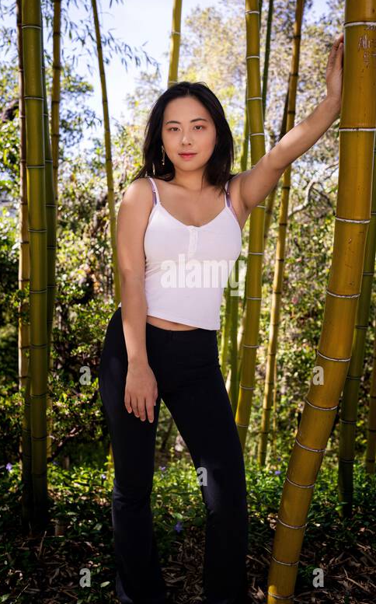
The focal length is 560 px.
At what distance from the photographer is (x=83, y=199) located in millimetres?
6383

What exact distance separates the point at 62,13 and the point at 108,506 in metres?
4.22

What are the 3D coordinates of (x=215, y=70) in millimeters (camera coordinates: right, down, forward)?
(510, -4201, 10260)

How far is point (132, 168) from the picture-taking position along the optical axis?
19.6ft

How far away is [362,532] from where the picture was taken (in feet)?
6.62

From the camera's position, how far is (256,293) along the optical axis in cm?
191

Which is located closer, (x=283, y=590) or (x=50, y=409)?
(x=283, y=590)

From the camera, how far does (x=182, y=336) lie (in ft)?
4.77

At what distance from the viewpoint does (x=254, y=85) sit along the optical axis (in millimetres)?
1802

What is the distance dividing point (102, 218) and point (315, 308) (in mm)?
2432

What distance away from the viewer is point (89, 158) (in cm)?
662

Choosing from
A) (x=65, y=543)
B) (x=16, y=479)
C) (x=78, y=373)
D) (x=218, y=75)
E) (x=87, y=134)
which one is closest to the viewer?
(x=65, y=543)

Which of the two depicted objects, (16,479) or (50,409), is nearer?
(16,479)

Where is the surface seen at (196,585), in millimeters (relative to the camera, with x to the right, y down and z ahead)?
(30, 919, 1805)

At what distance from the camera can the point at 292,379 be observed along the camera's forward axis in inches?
231

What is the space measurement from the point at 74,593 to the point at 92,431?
10.8 feet

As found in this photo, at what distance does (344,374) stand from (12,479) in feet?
5.55

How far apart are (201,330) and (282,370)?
14.9 feet

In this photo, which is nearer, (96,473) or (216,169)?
(216,169)

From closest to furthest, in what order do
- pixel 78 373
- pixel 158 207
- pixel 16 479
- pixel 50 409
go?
pixel 158 207 < pixel 16 479 < pixel 50 409 < pixel 78 373

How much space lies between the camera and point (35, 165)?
1739 millimetres

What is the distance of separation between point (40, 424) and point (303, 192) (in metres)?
4.96

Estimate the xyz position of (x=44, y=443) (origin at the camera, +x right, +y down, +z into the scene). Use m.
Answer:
(-0.50, 0.49, 1.97)
